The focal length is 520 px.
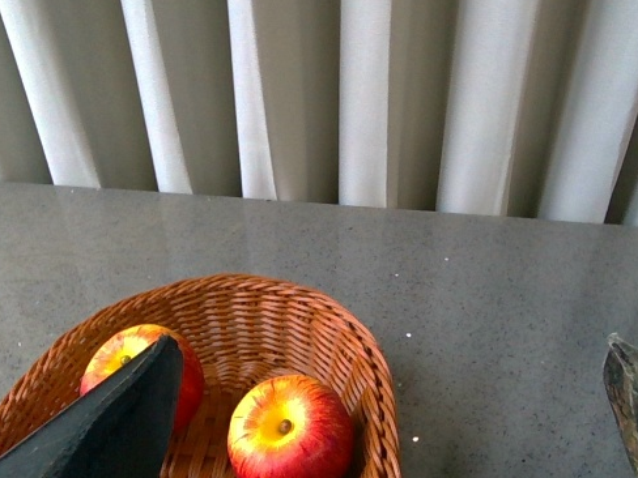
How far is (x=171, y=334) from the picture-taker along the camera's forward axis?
1.141 ft

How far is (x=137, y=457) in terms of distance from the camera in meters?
0.08

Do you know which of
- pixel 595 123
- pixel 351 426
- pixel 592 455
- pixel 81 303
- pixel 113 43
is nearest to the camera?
pixel 351 426

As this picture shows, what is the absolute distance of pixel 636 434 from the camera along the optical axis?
85 millimetres

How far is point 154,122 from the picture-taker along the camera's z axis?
2.145 feet

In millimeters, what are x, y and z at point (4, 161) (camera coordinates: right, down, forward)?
(-439, -109, 743)

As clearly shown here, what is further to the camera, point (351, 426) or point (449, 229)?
point (449, 229)

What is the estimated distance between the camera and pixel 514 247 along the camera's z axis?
59.0 cm

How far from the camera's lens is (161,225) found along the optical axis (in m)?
0.64

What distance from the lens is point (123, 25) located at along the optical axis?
63.0 centimetres

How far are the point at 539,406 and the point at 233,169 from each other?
0.49 metres

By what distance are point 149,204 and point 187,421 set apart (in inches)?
16.32

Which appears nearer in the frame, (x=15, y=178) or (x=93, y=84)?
(x=93, y=84)

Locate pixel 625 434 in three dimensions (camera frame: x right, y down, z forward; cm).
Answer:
(5.4, 3.4, 8.8)

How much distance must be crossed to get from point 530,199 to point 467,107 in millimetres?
167

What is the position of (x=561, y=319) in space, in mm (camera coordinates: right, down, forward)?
(228, 76, 478)

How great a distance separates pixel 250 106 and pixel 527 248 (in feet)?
1.18

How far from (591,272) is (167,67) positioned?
1.713 ft

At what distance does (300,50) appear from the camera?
59.3 cm

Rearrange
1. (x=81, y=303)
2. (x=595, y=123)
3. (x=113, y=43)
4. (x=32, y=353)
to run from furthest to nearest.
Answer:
(x=113, y=43)
(x=595, y=123)
(x=81, y=303)
(x=32, y=353)

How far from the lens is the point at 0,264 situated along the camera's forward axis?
57.5 cm

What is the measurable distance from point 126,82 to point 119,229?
0.19 meters

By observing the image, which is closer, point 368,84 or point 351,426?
point 351,426
